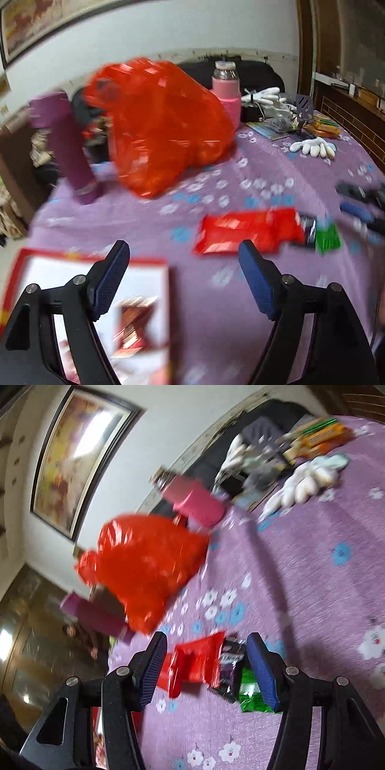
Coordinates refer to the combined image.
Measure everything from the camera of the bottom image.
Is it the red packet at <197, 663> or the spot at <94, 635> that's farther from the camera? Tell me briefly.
Looks like the spot at <94, 635>.
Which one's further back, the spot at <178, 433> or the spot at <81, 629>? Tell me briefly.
The spot at <81, 629>.
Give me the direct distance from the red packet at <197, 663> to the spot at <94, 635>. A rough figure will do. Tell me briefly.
Straight line: 2.55 m.
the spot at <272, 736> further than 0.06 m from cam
yes
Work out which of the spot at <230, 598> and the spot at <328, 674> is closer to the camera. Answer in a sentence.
The spot at <328, 674> is in front.
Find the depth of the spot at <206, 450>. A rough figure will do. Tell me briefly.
Maybe 1.20 m.
